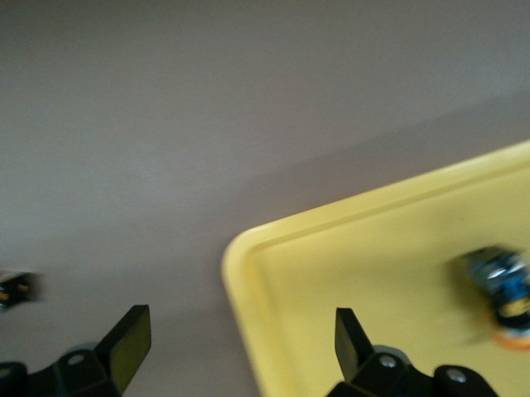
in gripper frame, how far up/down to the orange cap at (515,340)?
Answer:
down by 6.4 cm
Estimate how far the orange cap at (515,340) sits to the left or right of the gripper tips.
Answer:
right by 21.2 cm
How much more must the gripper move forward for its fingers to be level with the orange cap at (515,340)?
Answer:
approximately 8.4 cm
